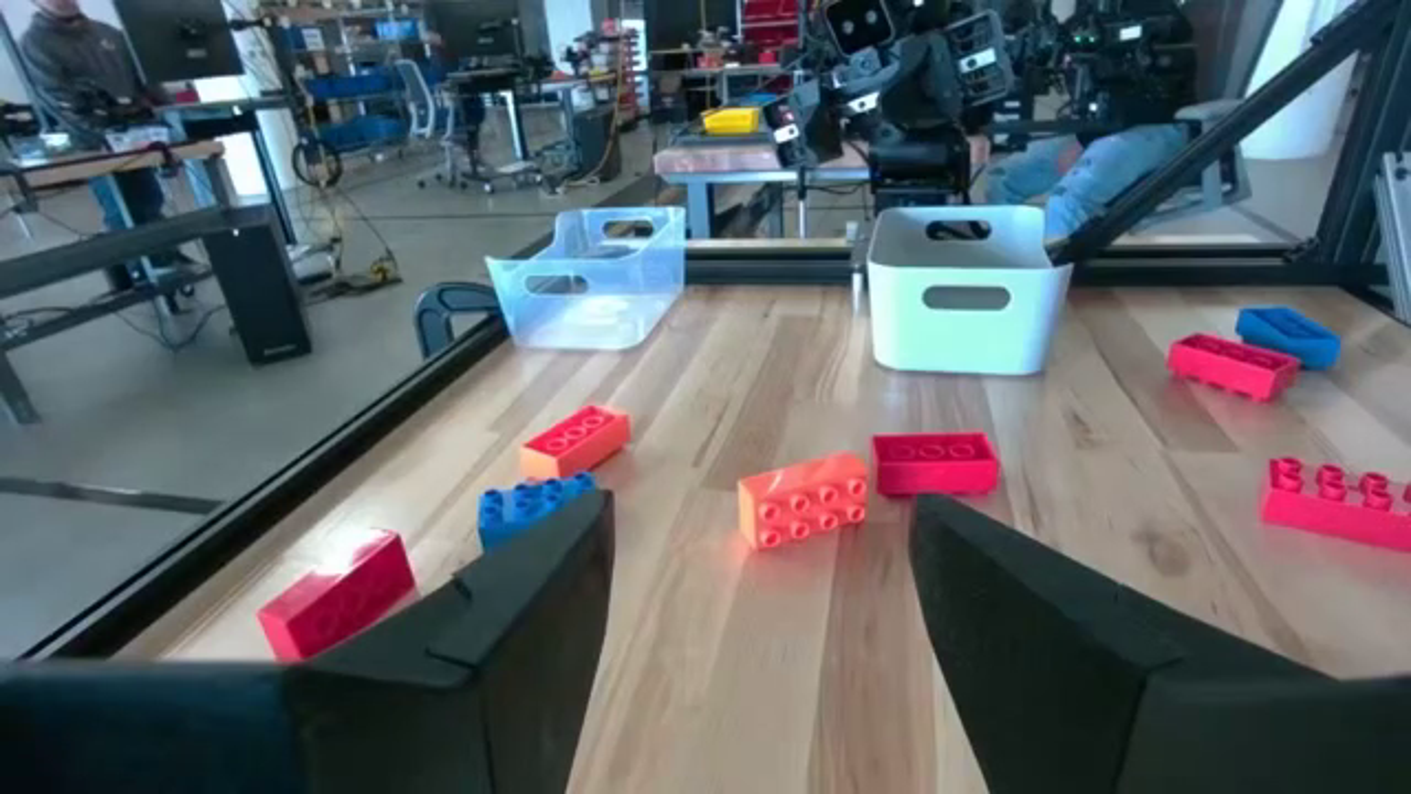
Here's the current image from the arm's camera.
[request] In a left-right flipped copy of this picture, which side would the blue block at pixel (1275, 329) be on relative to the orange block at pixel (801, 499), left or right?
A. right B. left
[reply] B.
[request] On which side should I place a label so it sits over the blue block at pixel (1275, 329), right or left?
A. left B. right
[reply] B.
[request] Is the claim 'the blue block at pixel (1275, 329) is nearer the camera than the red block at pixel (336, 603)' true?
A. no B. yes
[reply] A.
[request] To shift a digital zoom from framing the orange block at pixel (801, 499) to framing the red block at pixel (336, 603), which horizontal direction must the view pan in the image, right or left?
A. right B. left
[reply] B.
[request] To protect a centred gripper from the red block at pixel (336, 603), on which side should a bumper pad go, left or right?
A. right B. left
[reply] B.
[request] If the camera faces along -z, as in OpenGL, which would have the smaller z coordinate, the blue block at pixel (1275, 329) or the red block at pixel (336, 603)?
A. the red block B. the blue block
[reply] B.
